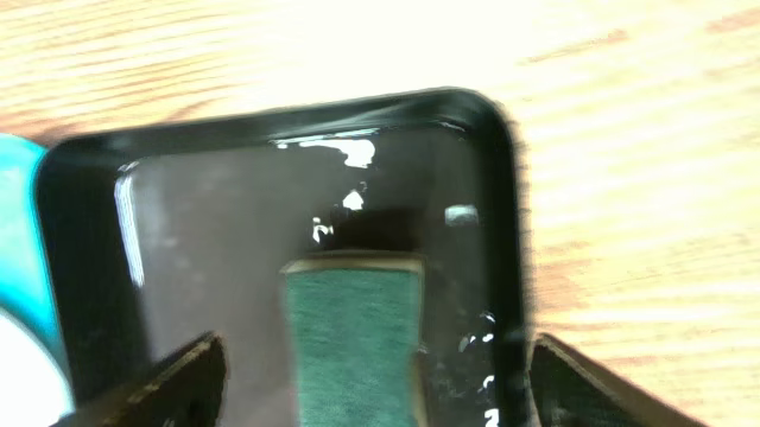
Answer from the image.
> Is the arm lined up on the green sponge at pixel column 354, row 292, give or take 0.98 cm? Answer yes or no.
no
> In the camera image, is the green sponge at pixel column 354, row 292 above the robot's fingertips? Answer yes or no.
Yes.
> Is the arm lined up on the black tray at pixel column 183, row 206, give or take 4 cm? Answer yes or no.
no
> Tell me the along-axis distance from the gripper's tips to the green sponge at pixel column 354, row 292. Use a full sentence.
The approach-axis offset between the TCP and the green sponge at pixel column 354, row 292 is 2.2 in.
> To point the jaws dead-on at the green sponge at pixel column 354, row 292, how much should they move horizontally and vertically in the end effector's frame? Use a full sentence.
Aligning the claw with the green sponge at pixel column 354, row 292 in the end effector's frame takes 0.4 in to the left and 0.9 in down.
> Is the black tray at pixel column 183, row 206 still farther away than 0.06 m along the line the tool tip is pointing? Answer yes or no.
yes
